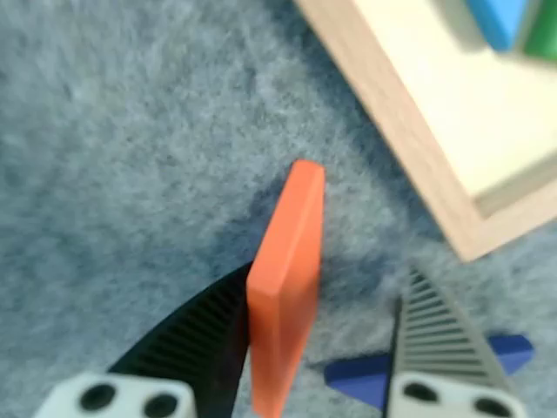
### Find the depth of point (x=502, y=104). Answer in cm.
9.3

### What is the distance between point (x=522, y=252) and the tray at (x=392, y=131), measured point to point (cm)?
5.8

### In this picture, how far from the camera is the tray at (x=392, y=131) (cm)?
9.2

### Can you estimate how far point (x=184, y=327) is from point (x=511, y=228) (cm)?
8.6

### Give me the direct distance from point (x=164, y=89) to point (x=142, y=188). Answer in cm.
2.8

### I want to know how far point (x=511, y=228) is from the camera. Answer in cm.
10.2

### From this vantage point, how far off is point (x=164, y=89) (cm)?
9.5

